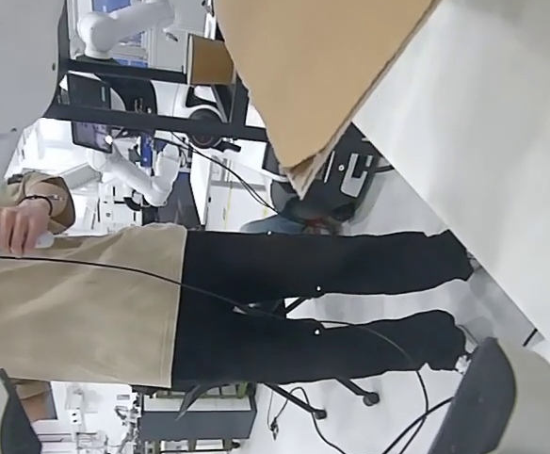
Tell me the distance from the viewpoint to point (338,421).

155.1cm

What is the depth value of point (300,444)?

175.4cm

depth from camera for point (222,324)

91.0cm

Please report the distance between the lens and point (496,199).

34.4cm

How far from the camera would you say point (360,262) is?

103.8cm

